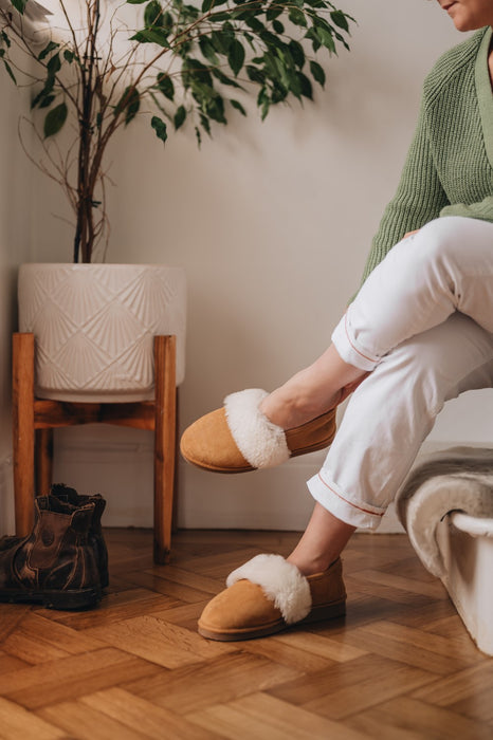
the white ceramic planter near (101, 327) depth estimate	2.35 metres
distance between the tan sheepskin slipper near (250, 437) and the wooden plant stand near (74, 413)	0.61 metres
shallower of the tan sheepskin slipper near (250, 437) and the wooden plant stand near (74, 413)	the tan sheepskin slipper
